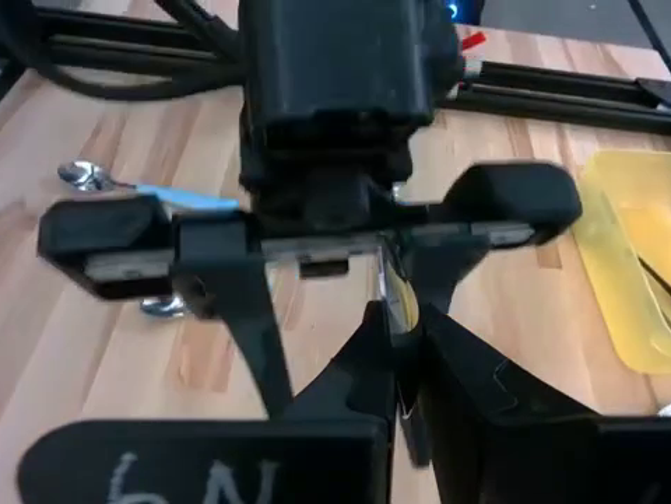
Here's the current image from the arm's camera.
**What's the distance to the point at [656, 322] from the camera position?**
29.7 cm

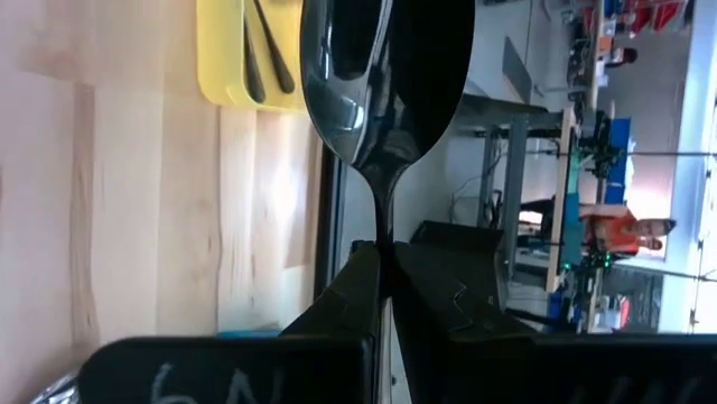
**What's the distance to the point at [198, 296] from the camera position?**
31.1 cm

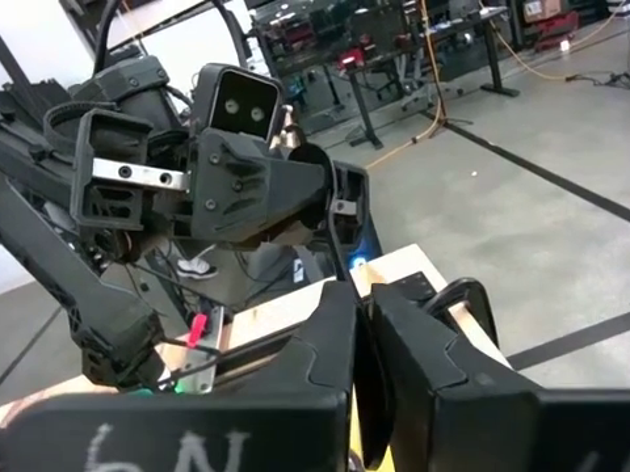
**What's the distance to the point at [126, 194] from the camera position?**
22.6 cm

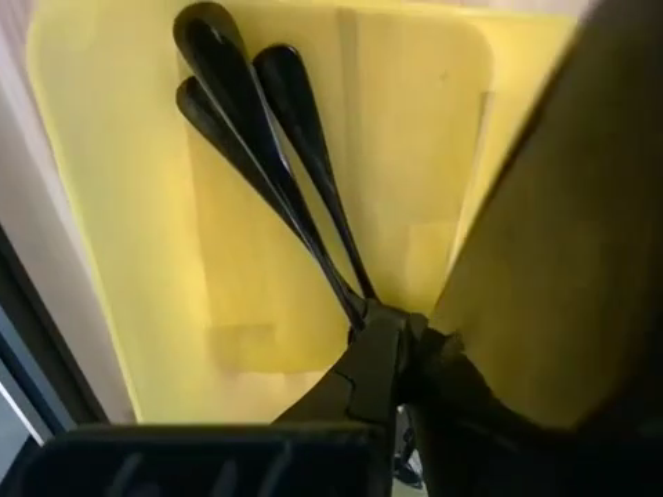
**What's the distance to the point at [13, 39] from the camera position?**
14.6 cm

